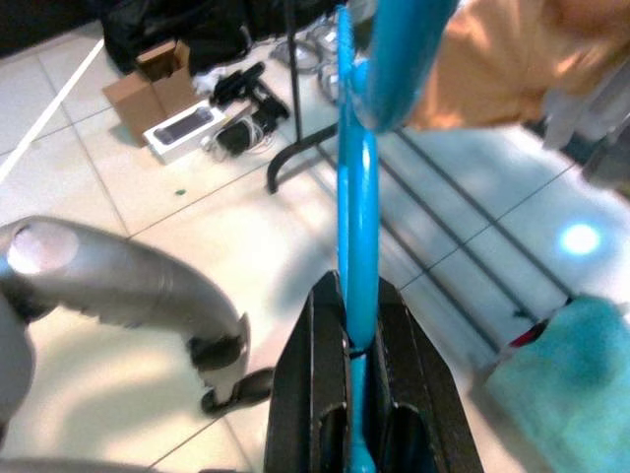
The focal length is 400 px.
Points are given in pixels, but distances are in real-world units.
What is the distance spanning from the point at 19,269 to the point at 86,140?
1.068 m

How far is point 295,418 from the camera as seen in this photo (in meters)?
0.063

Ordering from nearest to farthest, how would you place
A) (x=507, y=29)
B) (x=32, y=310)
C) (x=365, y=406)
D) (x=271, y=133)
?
(x=365, y=406) → (x=507, y=29) → (x=32, y=310) → (x=271, y=133)

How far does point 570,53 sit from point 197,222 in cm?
95.4

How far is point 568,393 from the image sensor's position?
0.652 meters

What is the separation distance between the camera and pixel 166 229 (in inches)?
43.37

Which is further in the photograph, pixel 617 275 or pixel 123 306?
pixel 617 275

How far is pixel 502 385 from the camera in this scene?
2.291 ft

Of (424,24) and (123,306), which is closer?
(424,24)

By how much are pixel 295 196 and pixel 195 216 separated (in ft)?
0.949

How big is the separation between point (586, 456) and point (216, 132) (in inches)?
46.07

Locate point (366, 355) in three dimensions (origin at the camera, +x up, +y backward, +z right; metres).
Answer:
(-0.024, -0.077, 0.010)

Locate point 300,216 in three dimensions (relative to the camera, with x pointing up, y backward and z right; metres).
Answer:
(0.042, -1.107, -0.033)

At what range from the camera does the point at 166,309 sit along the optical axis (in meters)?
0.501

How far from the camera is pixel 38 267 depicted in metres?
0.382

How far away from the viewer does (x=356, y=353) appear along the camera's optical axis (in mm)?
77

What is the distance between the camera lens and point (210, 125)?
1.234 metres

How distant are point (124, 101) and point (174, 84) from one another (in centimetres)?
15.2

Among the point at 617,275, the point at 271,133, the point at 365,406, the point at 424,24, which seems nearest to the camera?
the point at 424,24

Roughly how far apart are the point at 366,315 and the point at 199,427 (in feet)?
2.993

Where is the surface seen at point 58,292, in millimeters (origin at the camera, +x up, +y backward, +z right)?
(-61, -397, -255)

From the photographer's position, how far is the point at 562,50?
336 mm

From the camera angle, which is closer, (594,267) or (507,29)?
(507,29)
